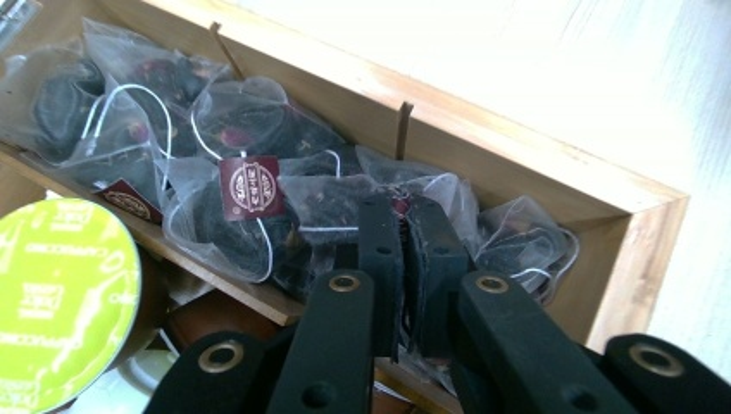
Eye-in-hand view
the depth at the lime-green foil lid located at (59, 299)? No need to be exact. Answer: approximately 0.09 m
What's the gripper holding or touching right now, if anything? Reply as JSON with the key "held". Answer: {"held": "mesh tea bag"}
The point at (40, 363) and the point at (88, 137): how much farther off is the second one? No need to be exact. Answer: approximately 0.04 m
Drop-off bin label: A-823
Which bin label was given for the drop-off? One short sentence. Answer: The drop-off bin label is A-823.
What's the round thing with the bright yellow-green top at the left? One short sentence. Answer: It looks like a cappuccino coffee capsule with a printed foil lid.
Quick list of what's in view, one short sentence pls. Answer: I can see a wooden box of mesh bags with strings and tags, a capsule with a green lid, a pale surface and the black gripper.
